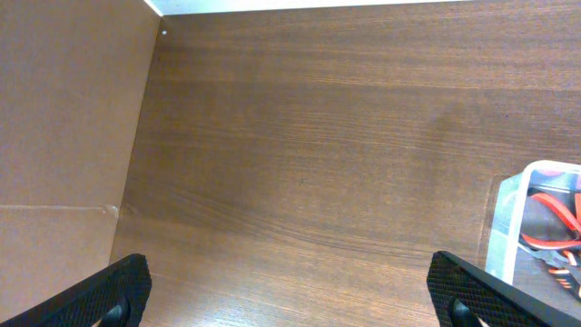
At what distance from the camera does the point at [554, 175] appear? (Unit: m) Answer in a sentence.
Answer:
From the lens, the point at [554, 175] is about 0.399 m away.
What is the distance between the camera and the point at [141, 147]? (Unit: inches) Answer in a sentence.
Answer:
The point at [141, 147] is at a depth of 23.2 in.
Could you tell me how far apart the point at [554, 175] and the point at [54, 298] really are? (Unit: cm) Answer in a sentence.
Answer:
Measured point to point, the point at [554, 175] and the point at [54, 298] are 52.9 cm apart.
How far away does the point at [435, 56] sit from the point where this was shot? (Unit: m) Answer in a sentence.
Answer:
The distance between the lens and the point at [435, 56] is 0.468 m.
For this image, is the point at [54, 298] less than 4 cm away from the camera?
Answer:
no
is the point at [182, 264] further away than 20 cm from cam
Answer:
yes
